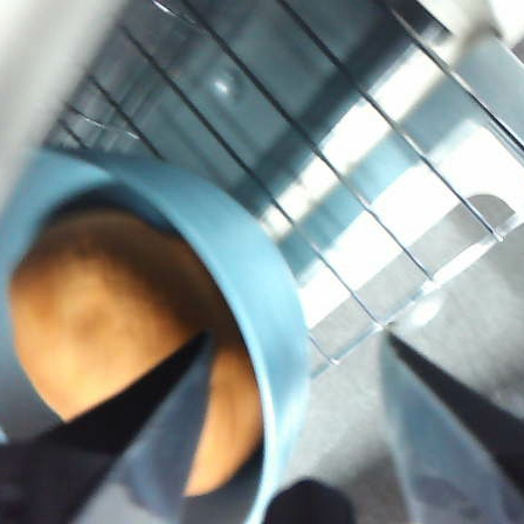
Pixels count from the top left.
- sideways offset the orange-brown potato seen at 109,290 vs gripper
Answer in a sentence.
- To be in line with the orange-brown potato seen at 109,290, the fingertips should slide 5.0 centimetres left.
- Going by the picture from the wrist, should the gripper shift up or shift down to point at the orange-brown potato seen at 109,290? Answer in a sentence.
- Per the wrist feed, pointing the jaws at the orange-brown potato seen at 109,290 needs a move up.
